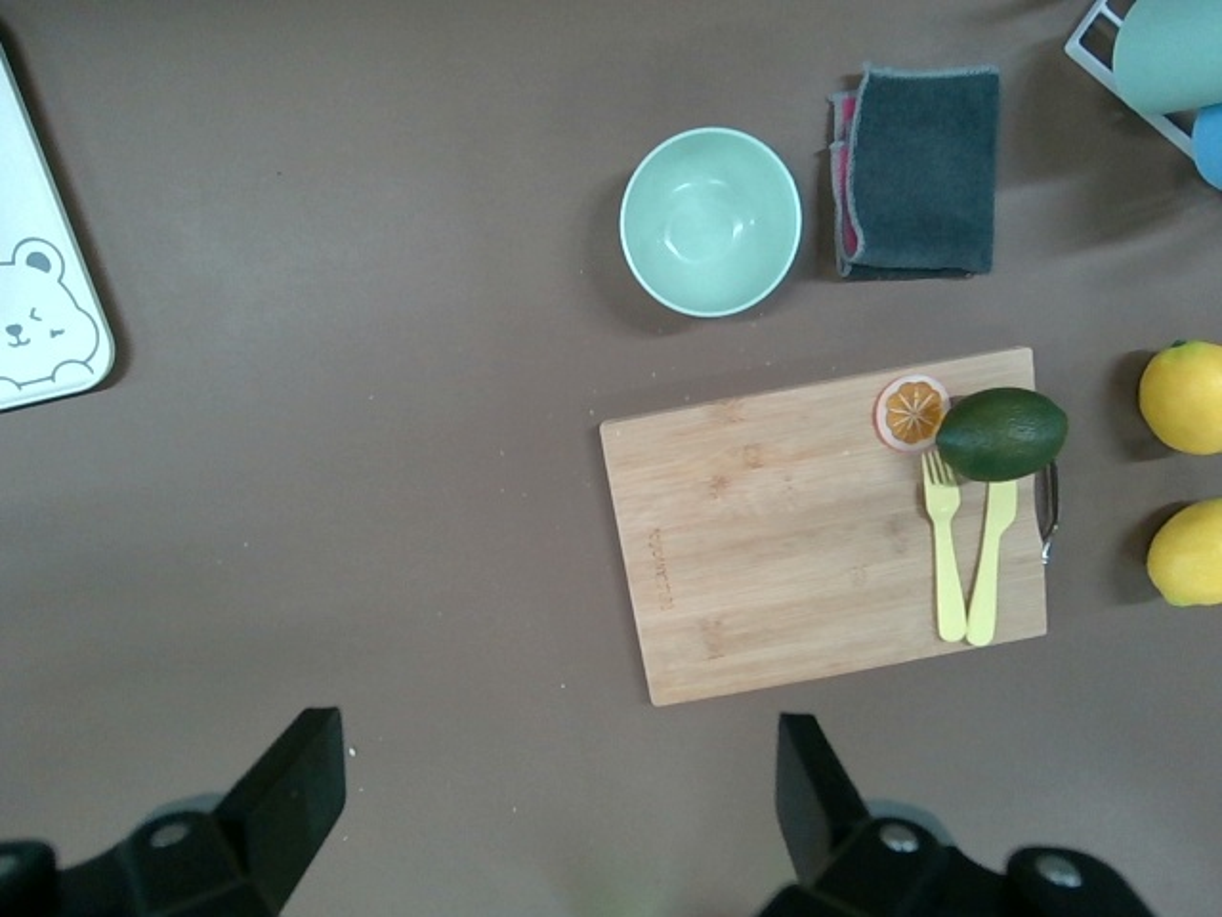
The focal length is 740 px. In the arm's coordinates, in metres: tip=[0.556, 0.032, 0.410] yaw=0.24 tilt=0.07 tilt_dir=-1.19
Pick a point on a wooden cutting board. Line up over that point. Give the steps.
Wooden cutting board: at (778, 543)
Where the gripper would land: (590, 439)
Error right in the image ≈ 0.145 m
Error up in the image ≈ -0.082 m
Image right, in the arm's axes = (cos(yaw), sin(yaw)) = (cos(0.24), sin(0.24)) = (0.971, 0.238)
Image up, in the arm's axes = (-sin(yaw), cos(yaw)) = (-0.238, 0.971)
Move = error right * image right + error up * image up = 0.145 * (0.971, 0.238) + (-0.082) * (-0.238, 0.971) = (0.160, -0.045) m
Goal = tip + move = (0.556, 0.032) + (0.160, -0.045) = (0.716, -0.013) m
Length of the move = sqrt(0.160^2 + (-0.045)^2) = 0.166 m
Lined up before the move (within 0.02 m)? 0.166 >= 0.02, so no
